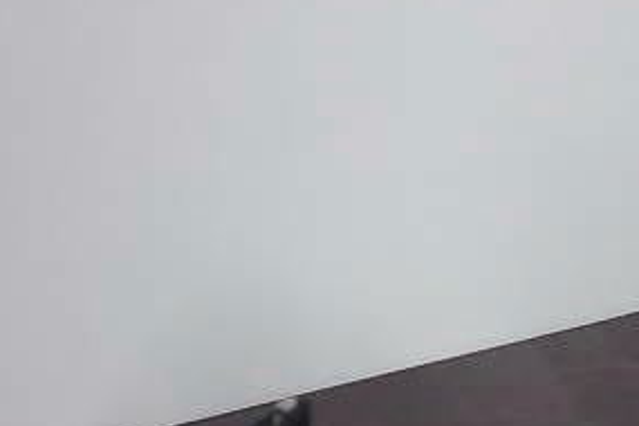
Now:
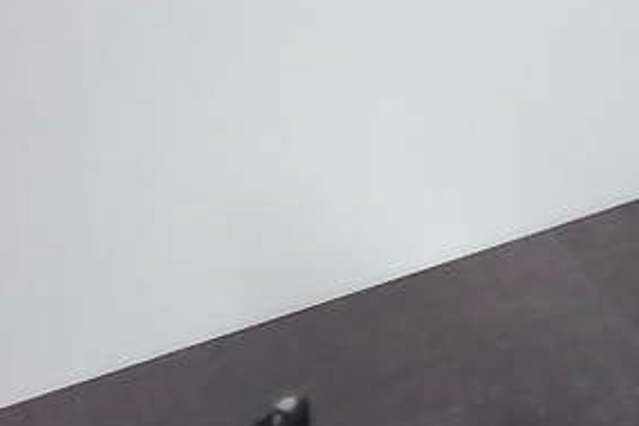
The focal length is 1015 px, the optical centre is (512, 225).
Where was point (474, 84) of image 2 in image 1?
[466, 192]
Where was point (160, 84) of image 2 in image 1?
[159, 168]
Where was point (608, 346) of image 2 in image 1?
out of view
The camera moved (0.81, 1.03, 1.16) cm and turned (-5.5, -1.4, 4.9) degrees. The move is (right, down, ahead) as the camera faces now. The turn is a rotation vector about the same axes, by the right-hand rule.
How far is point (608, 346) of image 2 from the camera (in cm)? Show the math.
Same point in image 1: out of view, so can't triangulate
Depth ≈ 78.8 cm
